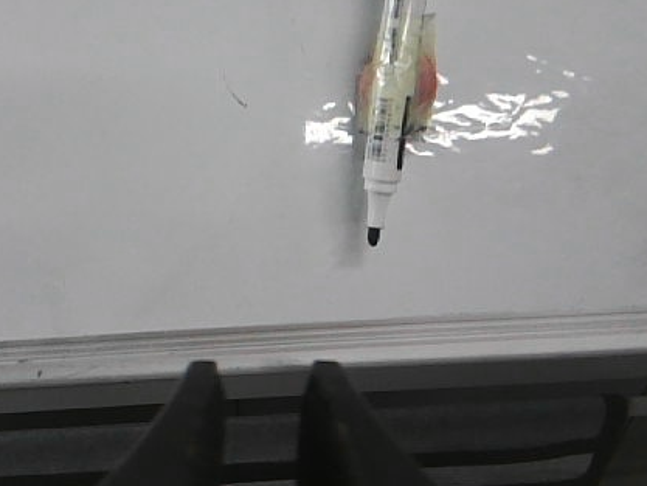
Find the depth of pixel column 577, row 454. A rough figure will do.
~45 cm
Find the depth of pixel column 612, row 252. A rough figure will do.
~32 cm
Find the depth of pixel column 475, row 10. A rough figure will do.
~30 cm
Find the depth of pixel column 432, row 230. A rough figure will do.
~31 cm
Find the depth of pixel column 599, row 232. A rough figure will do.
~32 cm
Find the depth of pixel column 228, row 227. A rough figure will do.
~30 cm
